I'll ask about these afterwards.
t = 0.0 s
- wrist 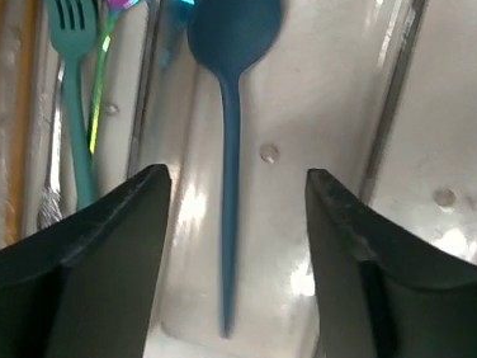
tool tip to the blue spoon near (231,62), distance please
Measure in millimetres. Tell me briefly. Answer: 74 mm in a straight line.
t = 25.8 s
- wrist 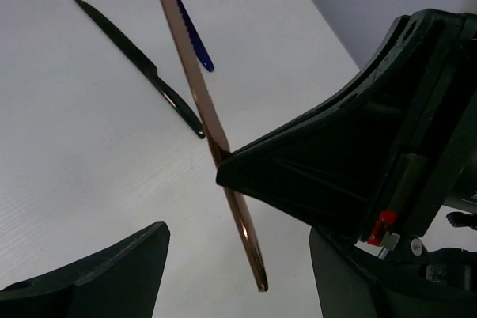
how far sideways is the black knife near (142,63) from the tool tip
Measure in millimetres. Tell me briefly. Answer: For the black knife near (142,63): 125 mm left.
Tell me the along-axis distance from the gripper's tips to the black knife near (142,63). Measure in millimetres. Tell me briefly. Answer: Still 274 mm.
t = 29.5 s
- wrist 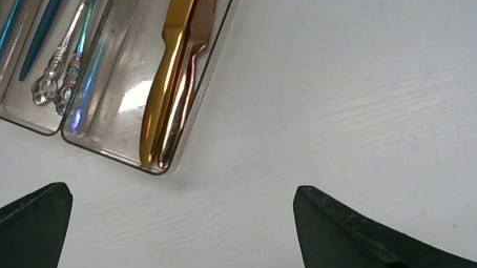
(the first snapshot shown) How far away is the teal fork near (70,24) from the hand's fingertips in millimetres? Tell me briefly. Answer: 123 mm away.
